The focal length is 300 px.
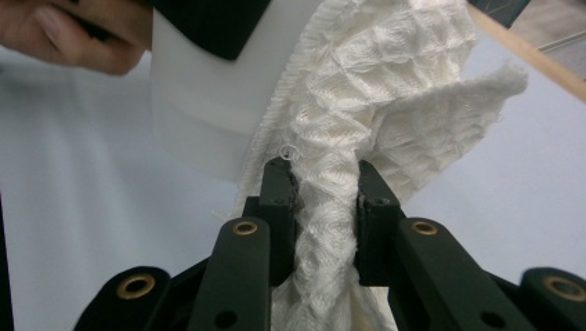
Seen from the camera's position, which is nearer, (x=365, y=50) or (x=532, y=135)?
(x=365, y=50)

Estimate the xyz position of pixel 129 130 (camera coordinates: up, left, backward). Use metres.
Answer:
(0.026, 0.121, -0.222)

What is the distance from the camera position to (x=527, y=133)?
0.920 feet

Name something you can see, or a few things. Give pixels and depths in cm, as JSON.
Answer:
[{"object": "bunched white waffle-weave cloth", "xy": [386, 97], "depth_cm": 9.6}]

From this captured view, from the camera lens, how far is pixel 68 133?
213mm

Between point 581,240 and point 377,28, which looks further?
point 581,240

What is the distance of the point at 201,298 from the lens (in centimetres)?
5.1

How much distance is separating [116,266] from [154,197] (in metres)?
0.046

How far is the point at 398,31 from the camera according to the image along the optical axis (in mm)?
93

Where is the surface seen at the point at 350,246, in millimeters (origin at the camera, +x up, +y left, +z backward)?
(-22, -15, -80)

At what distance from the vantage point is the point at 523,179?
0.246 m

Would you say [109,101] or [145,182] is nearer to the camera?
[145,182]

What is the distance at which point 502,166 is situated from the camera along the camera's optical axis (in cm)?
25.2

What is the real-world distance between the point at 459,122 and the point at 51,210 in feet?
0.732

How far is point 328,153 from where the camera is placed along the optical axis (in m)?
0.088

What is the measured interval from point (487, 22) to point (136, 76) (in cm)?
47.1

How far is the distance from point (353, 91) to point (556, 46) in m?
2.440

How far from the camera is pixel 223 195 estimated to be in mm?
202
